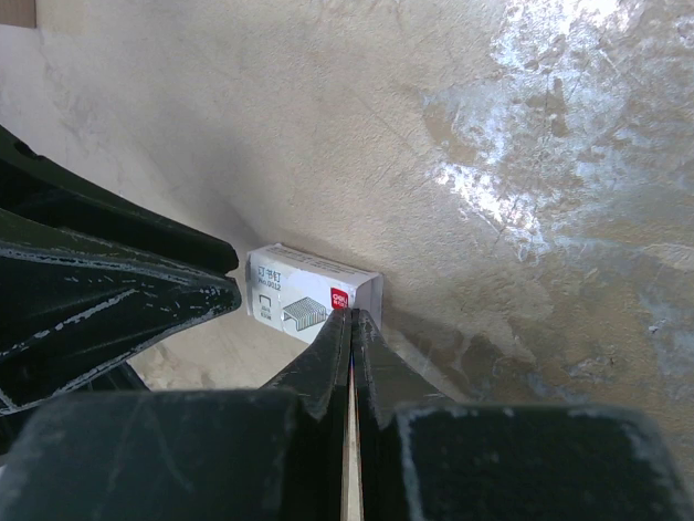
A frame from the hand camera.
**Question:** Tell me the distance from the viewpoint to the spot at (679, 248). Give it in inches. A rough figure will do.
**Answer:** 4 in.

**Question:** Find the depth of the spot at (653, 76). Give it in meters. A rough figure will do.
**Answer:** 0.09 m.

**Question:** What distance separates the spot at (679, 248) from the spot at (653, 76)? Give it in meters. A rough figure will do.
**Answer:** 0.04 m.

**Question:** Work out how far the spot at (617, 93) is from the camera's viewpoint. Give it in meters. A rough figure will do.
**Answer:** 0.10 m.

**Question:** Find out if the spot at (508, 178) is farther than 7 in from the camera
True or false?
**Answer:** False.

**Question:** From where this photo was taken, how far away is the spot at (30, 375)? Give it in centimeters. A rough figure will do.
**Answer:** 14 cm.

